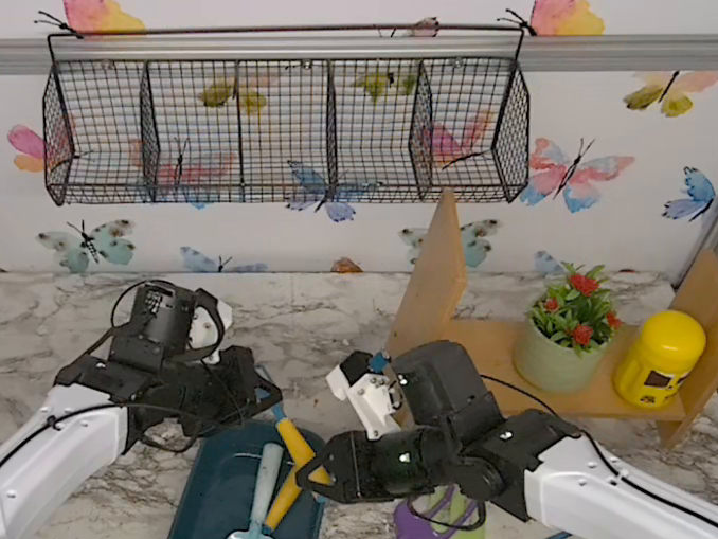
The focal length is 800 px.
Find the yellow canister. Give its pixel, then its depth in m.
(667, 345), 0.921 m
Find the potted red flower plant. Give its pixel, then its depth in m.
(578, 293), 0.901 m
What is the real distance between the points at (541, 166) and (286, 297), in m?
0.408
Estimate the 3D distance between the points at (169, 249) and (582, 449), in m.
0.782
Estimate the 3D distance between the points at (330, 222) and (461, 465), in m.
0.631
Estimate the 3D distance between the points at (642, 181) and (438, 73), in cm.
38.0
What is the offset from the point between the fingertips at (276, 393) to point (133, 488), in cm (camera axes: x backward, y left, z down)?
-13.3, 18.0, 12.5
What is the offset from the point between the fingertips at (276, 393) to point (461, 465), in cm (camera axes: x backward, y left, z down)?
23.1, -14.8, 5.1
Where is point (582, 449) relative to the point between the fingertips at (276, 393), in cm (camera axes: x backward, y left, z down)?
27.9, -22.8, 3.3
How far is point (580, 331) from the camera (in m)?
0.923
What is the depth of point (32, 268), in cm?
125.5
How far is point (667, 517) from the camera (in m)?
0.525
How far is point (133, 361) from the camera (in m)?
0.709
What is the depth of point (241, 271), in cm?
126.6
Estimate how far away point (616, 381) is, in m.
1.011
